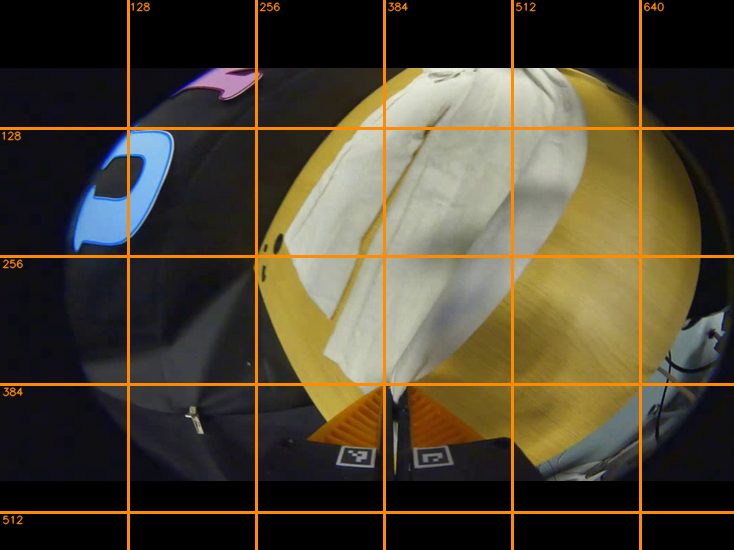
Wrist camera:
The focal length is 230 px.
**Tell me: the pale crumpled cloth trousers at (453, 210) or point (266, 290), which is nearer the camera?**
The pale crumpled cloth trousers at (453, 210).

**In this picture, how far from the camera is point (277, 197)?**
Approximately 0.538 m.

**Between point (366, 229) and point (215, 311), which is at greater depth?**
Point (215, 311).

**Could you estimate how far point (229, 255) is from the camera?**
Approximately 0.519 m.

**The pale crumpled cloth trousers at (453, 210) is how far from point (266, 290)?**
Approximately 0.478 m.

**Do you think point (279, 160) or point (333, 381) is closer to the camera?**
Point (333, 381).

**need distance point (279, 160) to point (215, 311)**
Approximately 0.473 m.

